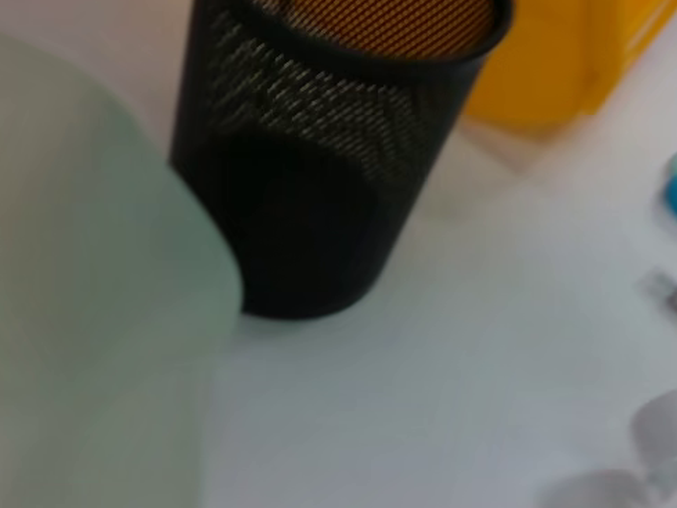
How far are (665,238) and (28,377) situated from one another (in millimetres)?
247

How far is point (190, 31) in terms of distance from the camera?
0.731 feet

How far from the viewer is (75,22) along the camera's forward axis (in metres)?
0.331

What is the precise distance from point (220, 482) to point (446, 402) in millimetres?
77

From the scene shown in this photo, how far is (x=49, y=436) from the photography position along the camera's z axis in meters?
0.217

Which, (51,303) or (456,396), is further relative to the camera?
(456,396)

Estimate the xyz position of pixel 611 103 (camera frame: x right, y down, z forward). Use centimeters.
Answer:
(12.5, -6.9, 39.3)

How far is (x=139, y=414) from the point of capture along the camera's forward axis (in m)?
0.225

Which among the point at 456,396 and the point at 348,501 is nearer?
the point at 348,501

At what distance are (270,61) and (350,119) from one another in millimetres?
25

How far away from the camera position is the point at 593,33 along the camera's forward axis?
11.73 inches

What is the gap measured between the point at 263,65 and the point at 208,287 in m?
0.055

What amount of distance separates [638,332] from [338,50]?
6.88 inches

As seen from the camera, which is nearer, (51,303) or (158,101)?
(51,303)

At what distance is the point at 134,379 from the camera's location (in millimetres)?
227

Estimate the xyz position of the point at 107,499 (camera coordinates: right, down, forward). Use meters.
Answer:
(-0.059, 0.062, 0.213)

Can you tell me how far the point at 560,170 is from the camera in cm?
35.2

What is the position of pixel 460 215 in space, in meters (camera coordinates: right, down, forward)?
(0.046, -0.015, 0.320)

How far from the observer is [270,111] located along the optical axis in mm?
210

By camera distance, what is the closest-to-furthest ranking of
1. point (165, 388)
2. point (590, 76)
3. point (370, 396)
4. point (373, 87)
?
point (373, 87), point (165, 388), point (370, 396), point (590, 76)

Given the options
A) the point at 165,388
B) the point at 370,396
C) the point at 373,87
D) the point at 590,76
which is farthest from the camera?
the point at 590,76

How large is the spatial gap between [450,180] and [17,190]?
0.533ft

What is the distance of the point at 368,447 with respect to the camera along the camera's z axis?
0.248 metres
